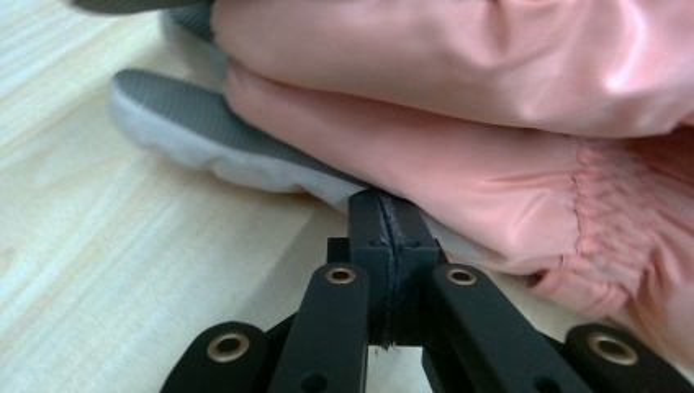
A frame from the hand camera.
- How far is the grey textured palm at (193, 130) from pixel (51, 202), in cm?
- 7.0 cm
- What's the distance from my viewpoint to pixel (601, 158), in cm?
- 10.3 cm
- farther from camera: the grey textured palm at (193, 130) or pixel (51, 202)?
- pixel (51, 202)
- Pixel (372, 272) further away than pixel (94, 297)? (yes/no)
- no
